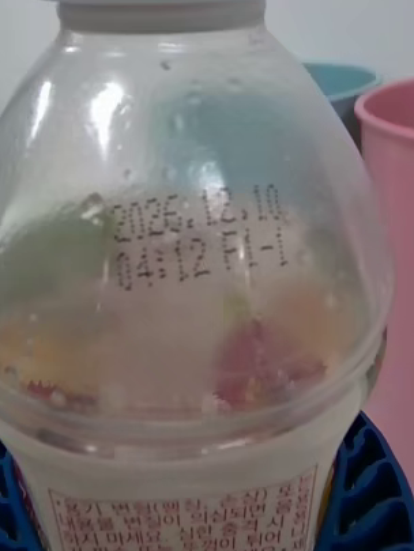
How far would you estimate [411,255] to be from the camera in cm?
27.1

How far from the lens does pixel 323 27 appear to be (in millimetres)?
424

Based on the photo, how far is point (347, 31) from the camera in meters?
0.412

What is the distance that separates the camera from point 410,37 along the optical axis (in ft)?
1.251

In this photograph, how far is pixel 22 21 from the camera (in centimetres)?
73.8

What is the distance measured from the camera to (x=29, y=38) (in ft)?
2.453
